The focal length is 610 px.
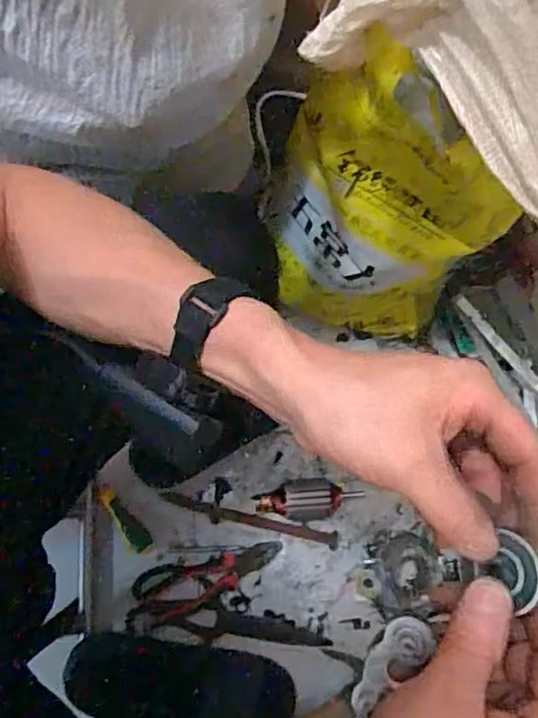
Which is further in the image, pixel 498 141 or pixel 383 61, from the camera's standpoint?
pixel 383 61

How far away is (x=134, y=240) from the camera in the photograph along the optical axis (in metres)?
0.354

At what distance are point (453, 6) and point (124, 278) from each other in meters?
0.236

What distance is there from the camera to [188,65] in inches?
14.83

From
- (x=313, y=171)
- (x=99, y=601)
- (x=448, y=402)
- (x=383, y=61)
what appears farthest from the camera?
(x=99, y=601)

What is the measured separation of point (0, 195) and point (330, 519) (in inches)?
25.04

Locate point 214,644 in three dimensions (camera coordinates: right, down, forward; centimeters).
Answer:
(-7.1, 37.3, 80.3)

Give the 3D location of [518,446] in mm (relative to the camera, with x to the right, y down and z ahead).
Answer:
(113, 40, 278)

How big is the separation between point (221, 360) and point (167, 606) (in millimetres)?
602

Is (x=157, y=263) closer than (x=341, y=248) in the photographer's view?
Yes

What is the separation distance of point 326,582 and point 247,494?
0.522 ft

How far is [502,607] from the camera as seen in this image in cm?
26.8

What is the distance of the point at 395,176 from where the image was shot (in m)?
0.558

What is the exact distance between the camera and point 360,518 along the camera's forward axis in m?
0.849

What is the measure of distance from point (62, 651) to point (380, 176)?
2.242 feet

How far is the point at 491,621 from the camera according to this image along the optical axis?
26.6 centimetres

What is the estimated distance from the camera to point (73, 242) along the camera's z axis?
35.3 cm

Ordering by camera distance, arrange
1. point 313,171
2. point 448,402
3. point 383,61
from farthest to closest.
point 313,171, point 383,61, point 448,402

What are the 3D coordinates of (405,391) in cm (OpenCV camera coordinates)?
(6.1, 1.4, 27.3)

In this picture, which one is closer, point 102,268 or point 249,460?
point 102,268

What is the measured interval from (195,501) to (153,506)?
0.189 feet

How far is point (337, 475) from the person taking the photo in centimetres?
86.0

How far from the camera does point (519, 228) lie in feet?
2.444
